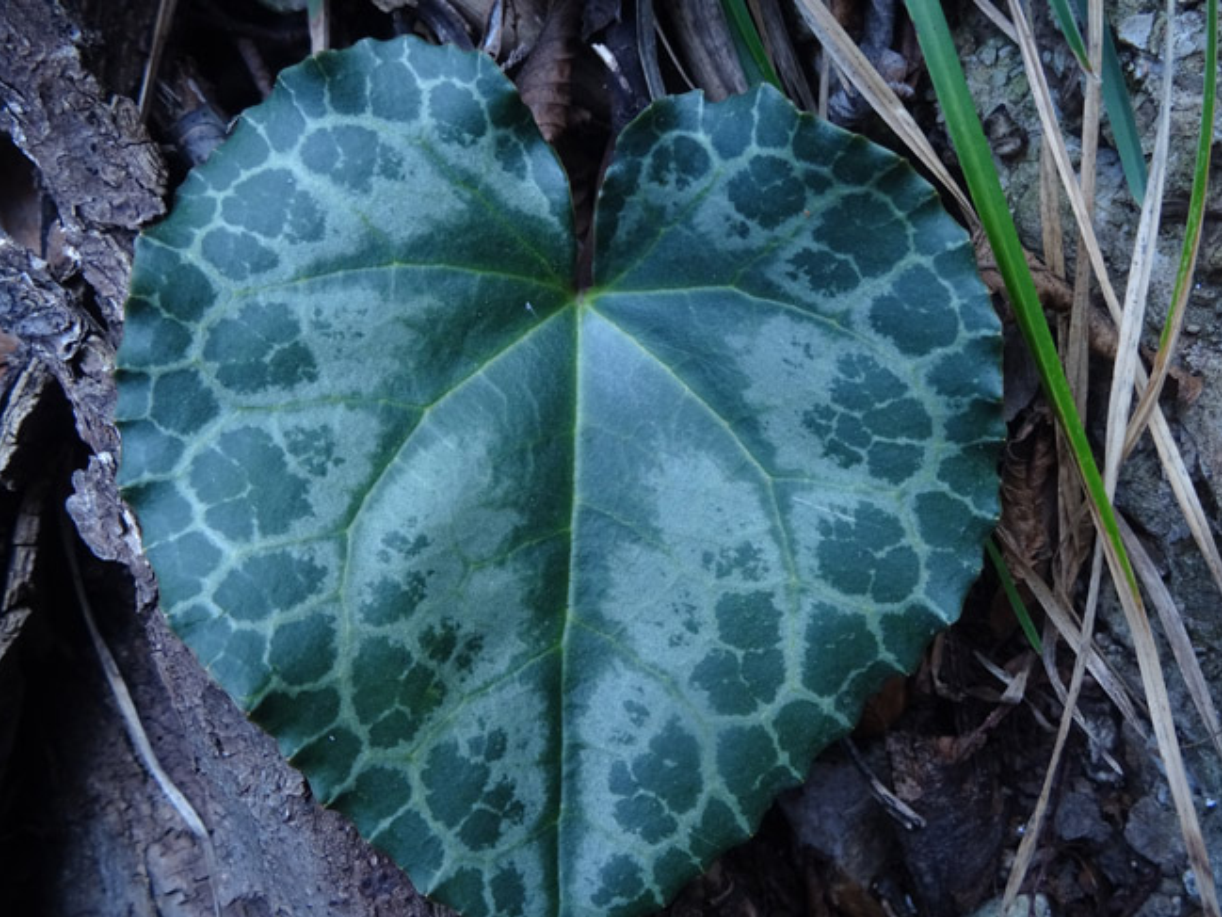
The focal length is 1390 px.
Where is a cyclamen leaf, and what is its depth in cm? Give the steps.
Location: (556, 467)
Edge pixels: (134, 272), (925, 641)
Size in pixels = sqrt((925 - 134)^2 + (641 - 272)^2) = 873 px
Real size: about 7.6 cm
Depth = focal length * real size / size in pixels = 1390 * 7.6 / 873 = 12.1 cm
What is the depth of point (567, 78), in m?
0.143
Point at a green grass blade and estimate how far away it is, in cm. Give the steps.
Location: (1123, 117)
Edge pixels: (1104, 31), (1140, 202)
Size in pixels = sqrt((1140 - 1104)^2 + (202 - 31)^2) = 175 px
Real size: about 1.6 cm
Depth = focal length * real size / size in pixels = 1390 * 1.6 / 175 = 12.7 cm
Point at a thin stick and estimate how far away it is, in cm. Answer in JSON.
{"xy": [144, 740], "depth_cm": 14.5}
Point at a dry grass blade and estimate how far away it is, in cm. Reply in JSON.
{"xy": [1047, 788], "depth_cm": 12.9}
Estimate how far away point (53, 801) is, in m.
0.149
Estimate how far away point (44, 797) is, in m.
0.149
